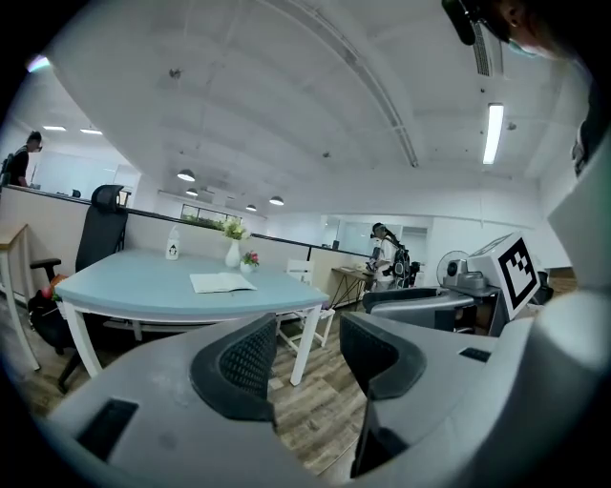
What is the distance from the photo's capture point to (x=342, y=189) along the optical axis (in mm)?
4359

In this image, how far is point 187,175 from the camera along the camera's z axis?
3081 mm

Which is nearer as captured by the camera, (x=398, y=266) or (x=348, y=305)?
(x=398, y=266)

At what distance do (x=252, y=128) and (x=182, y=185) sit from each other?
3938 mm

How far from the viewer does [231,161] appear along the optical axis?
4.348 m

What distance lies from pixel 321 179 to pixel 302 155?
4.382 ft

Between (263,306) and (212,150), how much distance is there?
5352 mm

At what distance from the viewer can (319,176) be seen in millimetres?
5052

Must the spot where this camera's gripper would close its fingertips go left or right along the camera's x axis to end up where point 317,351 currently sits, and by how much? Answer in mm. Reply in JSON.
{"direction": "right", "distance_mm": 82}

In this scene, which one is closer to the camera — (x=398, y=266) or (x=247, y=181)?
(x=398, y=266)

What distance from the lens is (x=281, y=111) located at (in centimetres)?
240.6

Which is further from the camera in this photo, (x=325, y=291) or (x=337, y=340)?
(x=325, y=291)

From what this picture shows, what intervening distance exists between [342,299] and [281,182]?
500.2 centimetres

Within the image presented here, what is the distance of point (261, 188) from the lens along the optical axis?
5765 millimetres

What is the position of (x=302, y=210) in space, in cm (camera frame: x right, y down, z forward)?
(-23.9, -127.4, 540.9)

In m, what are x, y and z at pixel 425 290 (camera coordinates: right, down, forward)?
(0.153, 0.062, 0.155)

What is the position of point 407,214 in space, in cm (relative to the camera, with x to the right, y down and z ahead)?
(236.1, -68.6, 303.7)

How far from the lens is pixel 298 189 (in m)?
5.584

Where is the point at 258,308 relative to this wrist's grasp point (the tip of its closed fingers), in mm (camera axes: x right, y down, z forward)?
(-207, 205, 419)

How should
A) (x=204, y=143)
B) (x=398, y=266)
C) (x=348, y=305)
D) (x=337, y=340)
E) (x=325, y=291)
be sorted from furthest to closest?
(x=204, y=143), (x=348, y=305), (x=325, y=291), (x=398, y=266), (x=337, y=340)

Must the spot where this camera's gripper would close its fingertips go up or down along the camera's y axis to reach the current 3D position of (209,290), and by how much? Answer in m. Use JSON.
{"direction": "down", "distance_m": 0.138}

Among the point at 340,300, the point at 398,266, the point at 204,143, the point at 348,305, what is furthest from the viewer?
the point at 204,143

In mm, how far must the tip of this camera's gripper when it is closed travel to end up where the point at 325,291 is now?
2065

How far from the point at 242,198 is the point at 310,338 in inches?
254.50

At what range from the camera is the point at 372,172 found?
370.2cm

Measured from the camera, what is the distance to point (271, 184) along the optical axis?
18.562ft

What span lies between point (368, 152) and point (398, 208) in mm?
1621
